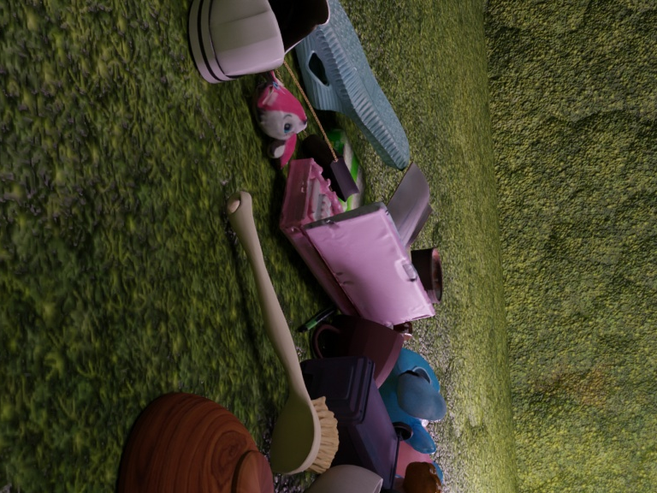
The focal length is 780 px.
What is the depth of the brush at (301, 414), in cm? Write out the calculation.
Edges: (248, 192), (296, 473)
Real size across the view ≈ 26.0 cm
Apparent size = √((296 - 248)² + (473 - 192)²) = 285 px
Distance from the camera = focal length · real size / apparent size = 780 · 26.0 / 285 = 71.2 cm
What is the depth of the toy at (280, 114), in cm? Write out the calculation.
Edges: (266, 73), (293, 154)
Real size across the view ≈ 8.5 cm
Apparent size = √((293 - 266)² + (154 - 73)²) = 85 px
Distance from the camera = focal length · real size / apparent size = 780 · 8.5 / 85 = 78.0 cm
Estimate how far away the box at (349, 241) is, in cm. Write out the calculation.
Edges: (411, 164), (411, 321)
Real size across the view ≈ 17.3 cm
Apparent size = 321 - 164 = 157 px
Distance from the camera = focal length · real size / apparent size = 780 · 17.3 / 157 = 85.9 cm
